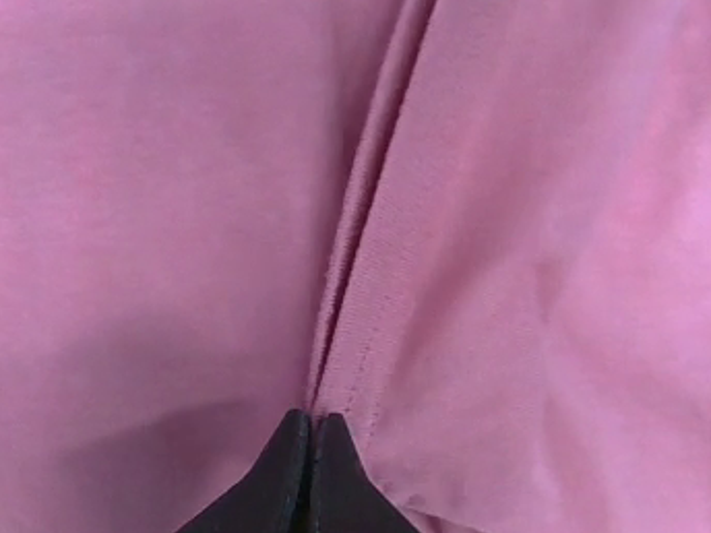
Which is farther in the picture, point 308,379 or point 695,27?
point 695,27

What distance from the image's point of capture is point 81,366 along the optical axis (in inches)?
5.72

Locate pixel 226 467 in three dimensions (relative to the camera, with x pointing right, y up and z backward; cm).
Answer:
(-2.6, -4.0, -15.8)

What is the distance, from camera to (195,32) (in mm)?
148

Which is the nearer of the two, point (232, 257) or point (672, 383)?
point (232, 257)

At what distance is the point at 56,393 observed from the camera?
0.472 feet

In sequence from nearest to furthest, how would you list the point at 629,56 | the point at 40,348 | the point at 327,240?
the point at 40,348, the point at 327,240, the point at 629,56

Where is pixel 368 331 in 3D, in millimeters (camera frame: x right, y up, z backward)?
(3, -13, -164)

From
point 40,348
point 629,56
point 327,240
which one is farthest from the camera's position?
point 629,56

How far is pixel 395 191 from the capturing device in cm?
16.6

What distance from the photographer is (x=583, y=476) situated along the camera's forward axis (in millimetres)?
199

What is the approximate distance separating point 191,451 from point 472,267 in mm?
70

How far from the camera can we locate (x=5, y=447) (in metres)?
0.141

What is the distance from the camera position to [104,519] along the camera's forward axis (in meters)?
0.149

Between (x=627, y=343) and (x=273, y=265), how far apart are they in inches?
3.73

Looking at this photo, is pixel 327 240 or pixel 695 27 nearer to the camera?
pixel 327 240

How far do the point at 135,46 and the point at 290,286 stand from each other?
52mm

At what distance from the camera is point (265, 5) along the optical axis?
153 millimetres

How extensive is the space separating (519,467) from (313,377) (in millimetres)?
56

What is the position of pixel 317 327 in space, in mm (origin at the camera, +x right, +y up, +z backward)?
(-8, -12, -162)

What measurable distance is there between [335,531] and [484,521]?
99mm

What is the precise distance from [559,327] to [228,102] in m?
0.093

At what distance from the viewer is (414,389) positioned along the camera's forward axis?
169 millimetres
